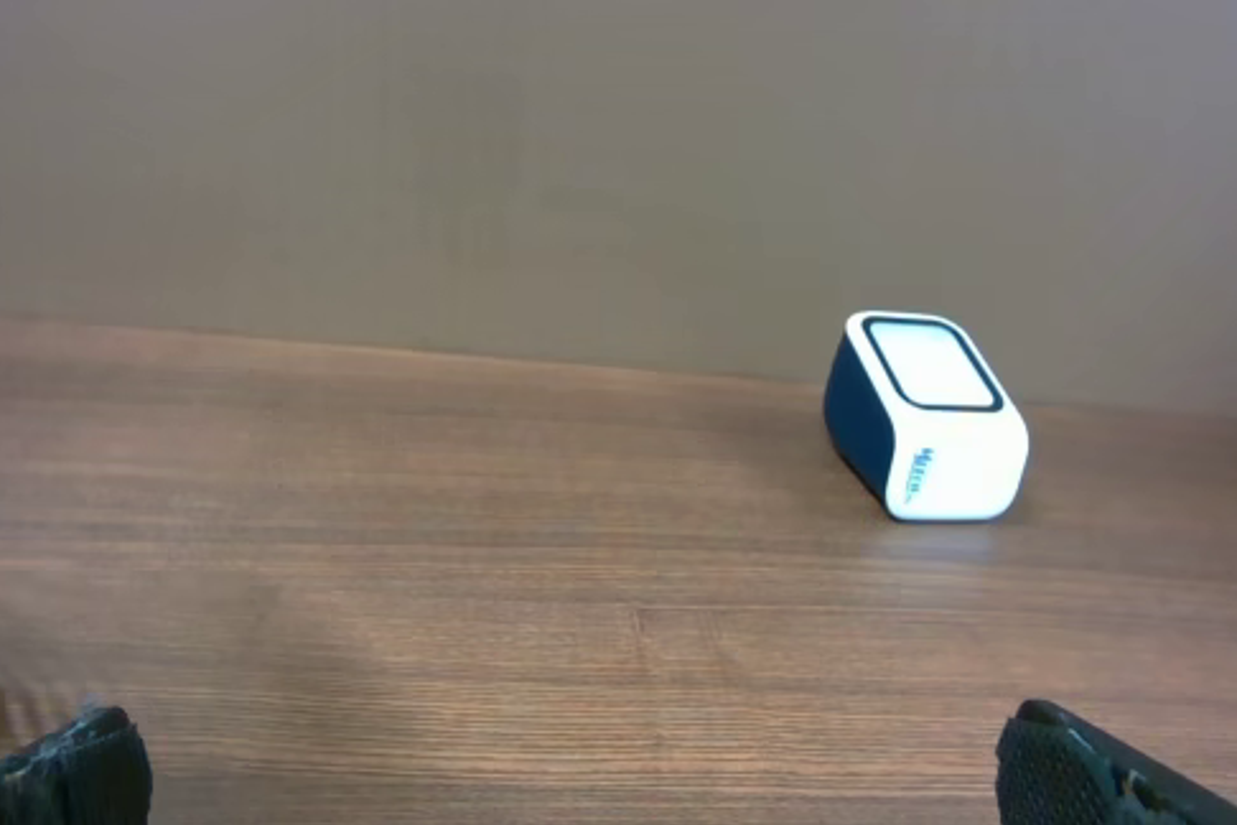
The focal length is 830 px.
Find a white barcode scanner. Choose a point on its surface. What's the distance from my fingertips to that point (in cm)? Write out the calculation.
Where the fingertips would meet: pixel (569, 753), depth ≈ 9.5 cm
White barcode scanner: pixel (927, 431), depth ≈ 46.2 cm
Forward = object depth - fingertip depth = 46.2 - 9.5 = 36.7 cm
Right of the fingertips ≈ 19.8 cm
Down from the fingertips ≈ -5.0 cm
Distance = √(forward² + right² + down²) = √(36.7² + 19.8² + (-5.0)²) = 42.0 cm
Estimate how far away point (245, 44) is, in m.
0.51
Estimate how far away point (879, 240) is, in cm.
59.8
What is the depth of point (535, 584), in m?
0.40
